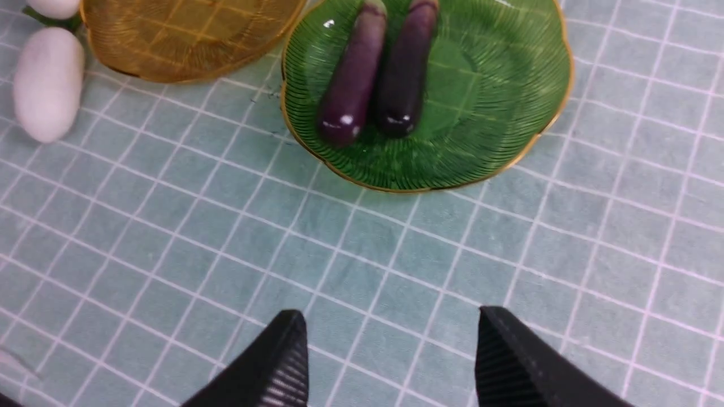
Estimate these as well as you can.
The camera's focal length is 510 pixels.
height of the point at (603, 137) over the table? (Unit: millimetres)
0
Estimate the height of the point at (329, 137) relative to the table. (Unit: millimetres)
32
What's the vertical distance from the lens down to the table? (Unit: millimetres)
405
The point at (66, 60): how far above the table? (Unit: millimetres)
35
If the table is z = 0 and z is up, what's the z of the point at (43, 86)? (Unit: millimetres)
44
